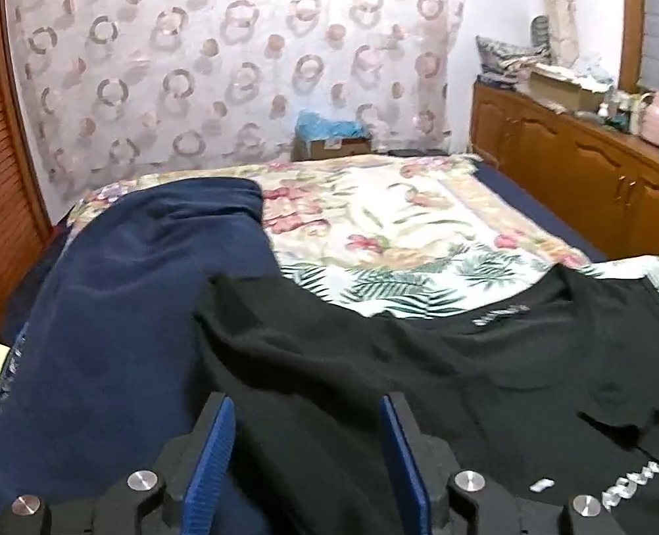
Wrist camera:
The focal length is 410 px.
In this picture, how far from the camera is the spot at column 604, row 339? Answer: Somewhere near 11.3 in.
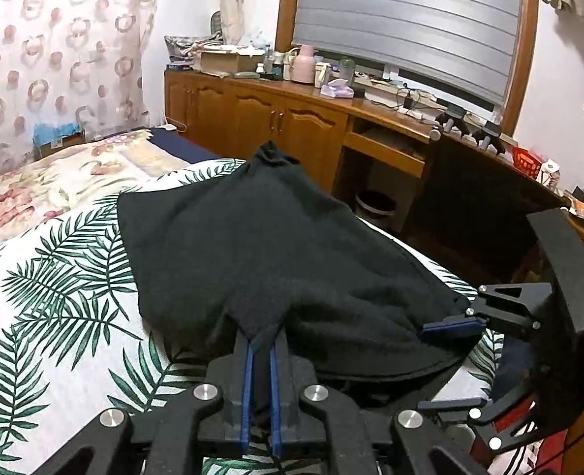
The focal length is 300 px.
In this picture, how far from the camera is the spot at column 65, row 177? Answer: Somewhere near 35.7 in.
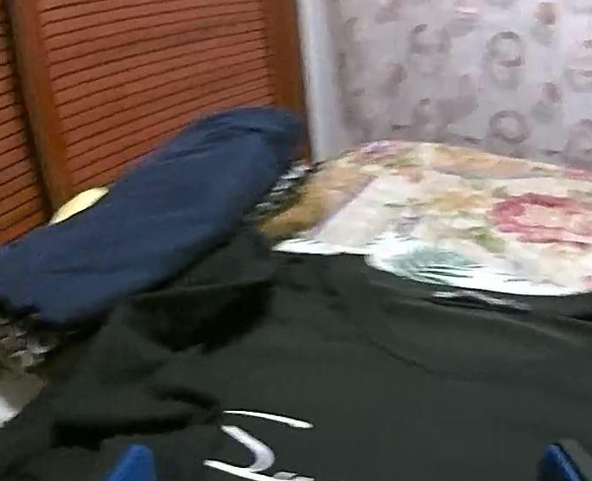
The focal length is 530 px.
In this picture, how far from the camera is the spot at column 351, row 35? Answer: Somewhere near 85.7 in.
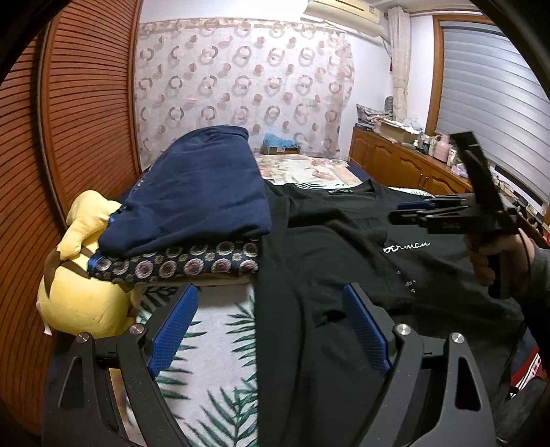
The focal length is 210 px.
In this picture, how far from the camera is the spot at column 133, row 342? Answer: Somewhere near 2.4 in.
